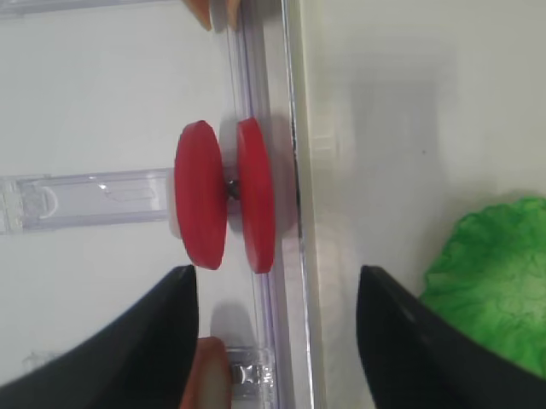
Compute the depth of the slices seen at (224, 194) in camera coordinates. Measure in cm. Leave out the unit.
26

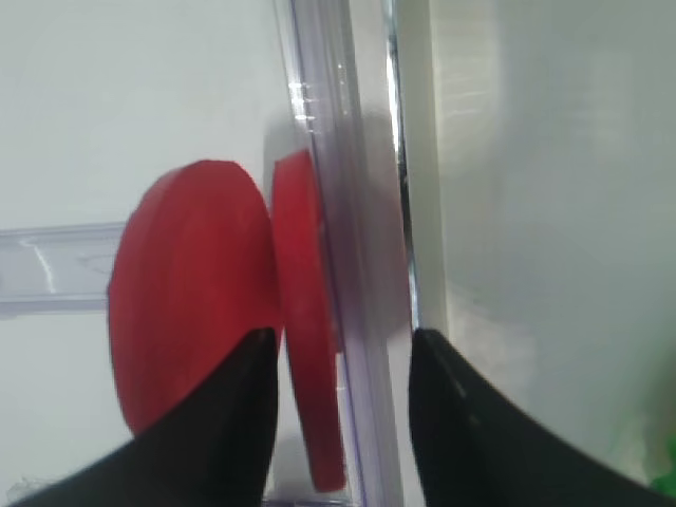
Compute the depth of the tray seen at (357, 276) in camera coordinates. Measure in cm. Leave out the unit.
18

